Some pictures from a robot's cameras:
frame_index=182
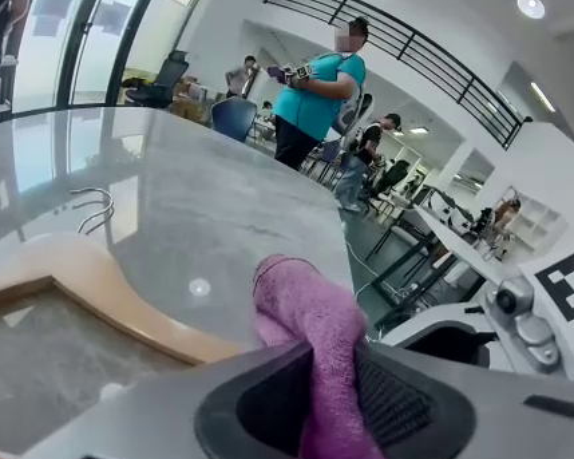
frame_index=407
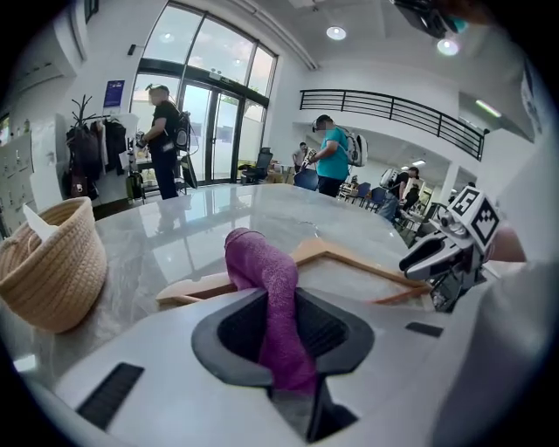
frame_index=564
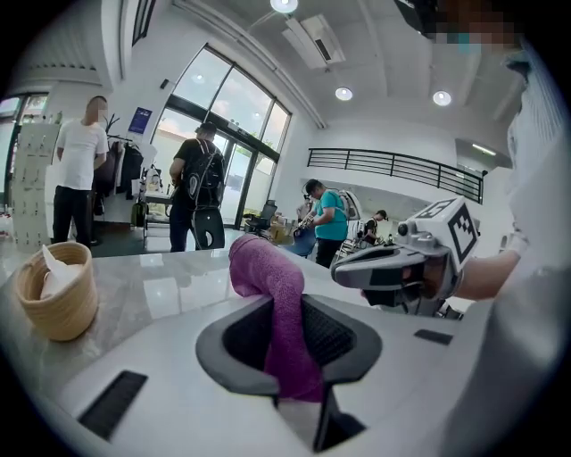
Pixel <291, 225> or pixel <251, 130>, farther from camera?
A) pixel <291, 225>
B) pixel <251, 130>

A) pixel <291, 225>

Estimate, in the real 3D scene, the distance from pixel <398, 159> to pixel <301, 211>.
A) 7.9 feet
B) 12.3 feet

B) 12.3 feet

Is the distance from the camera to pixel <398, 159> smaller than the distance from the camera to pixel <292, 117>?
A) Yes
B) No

A) Yes

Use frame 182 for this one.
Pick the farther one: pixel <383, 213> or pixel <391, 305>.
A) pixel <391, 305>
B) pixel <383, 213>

B) pixel <383, 213>

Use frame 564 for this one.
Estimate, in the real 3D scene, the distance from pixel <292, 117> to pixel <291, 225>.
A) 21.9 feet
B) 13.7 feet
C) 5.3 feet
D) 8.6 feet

B) 13.7 feet

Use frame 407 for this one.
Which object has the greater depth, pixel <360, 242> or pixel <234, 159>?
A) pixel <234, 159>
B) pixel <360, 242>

A) pixel <234, 159>

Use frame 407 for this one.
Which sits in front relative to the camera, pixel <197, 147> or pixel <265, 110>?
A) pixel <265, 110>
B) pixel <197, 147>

B) pixel <197, 147>

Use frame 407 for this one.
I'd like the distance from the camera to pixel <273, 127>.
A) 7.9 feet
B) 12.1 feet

B) 12.1 feet

